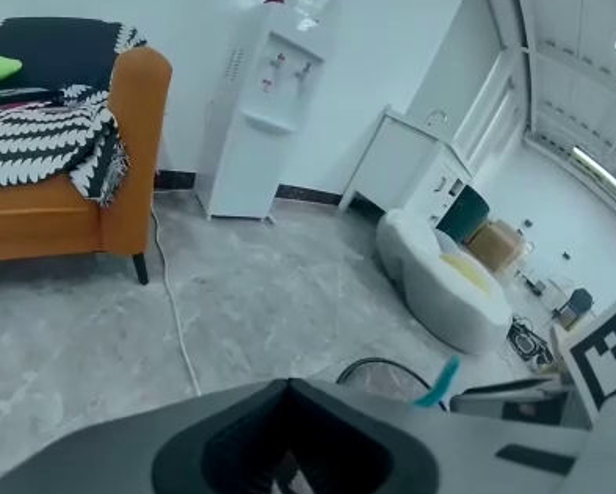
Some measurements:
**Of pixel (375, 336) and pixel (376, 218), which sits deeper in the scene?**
Pixel (376, 218) is more distant.

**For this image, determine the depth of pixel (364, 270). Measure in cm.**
Looks like 117cm.

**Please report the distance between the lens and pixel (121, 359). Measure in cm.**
Its depth is about 37cm.

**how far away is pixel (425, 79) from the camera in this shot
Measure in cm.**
Its depth is about 170cm.

